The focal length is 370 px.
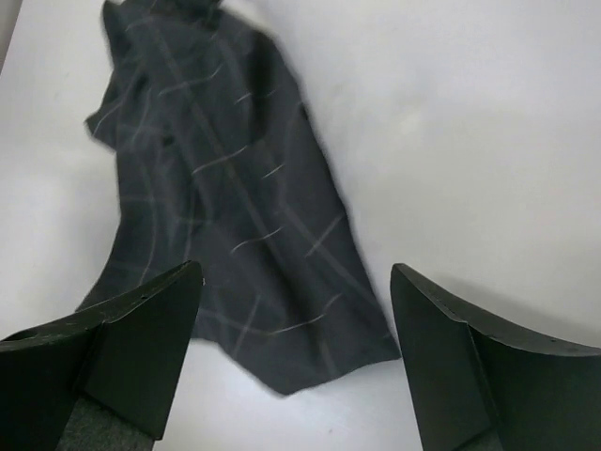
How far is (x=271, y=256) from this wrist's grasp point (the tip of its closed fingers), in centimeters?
20.8

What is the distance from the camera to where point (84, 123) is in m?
0.526

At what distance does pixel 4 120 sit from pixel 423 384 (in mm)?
751

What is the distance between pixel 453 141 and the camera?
0.346m

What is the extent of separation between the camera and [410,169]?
35.6cm

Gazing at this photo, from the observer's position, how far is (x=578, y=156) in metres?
0.310

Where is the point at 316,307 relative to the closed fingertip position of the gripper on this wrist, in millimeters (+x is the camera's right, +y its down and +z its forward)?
(12, 52, 158)

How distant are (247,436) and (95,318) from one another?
0.357 metres

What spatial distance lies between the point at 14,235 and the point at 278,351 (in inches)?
19.19

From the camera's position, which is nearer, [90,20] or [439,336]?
[439,336]

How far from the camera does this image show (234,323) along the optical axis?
363 mm

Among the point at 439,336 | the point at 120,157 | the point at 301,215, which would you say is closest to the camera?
the point at 439,336

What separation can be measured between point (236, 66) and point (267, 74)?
0.033 meters

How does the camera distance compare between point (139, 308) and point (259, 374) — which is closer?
point (139, 308)

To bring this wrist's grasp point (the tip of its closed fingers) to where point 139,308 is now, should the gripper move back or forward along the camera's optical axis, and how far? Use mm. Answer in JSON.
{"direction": "back", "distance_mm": 53}

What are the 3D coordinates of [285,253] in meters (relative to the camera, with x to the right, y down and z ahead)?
(-0.022, 0.028, 0.344)

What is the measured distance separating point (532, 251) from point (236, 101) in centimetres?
31.5

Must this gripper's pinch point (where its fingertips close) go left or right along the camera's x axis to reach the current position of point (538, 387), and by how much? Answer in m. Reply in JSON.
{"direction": "right", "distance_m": 0.040}

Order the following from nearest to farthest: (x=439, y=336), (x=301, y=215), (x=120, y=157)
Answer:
(x=439, y=336) → (x=301, y=215) → (x=120, y=157)

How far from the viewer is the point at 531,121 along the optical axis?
1.069ft

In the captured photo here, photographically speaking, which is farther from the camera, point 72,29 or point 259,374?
point 72,29

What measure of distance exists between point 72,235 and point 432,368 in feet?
1.791

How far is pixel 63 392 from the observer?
0.221 ft

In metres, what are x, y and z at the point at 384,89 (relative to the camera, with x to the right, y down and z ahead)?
(0.077, -0.135, 0.374)

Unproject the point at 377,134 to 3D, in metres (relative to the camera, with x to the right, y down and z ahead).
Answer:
(0.069, -0.088, 0.371)

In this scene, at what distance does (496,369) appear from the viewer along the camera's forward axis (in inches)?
2.58

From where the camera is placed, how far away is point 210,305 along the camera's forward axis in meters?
0.380
